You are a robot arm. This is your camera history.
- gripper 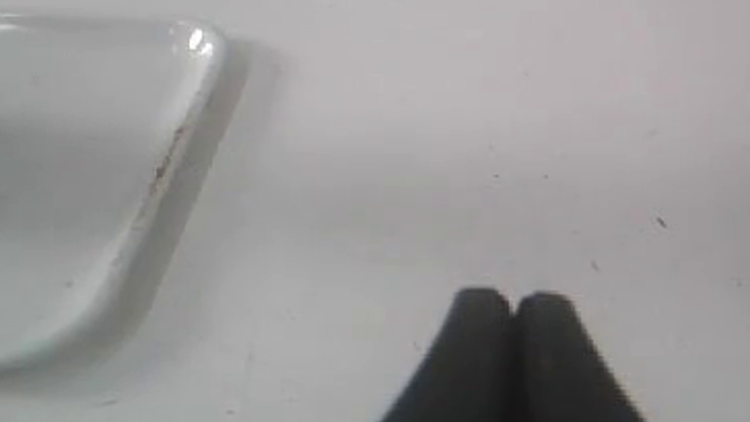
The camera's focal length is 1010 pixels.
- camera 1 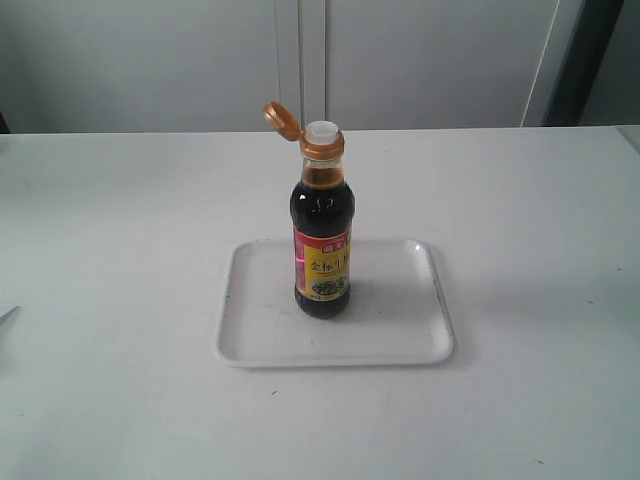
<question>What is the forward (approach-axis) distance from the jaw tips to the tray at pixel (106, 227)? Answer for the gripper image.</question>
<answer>around 217 millimeters</answer>
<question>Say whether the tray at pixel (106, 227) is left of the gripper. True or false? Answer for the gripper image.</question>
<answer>true</answer>
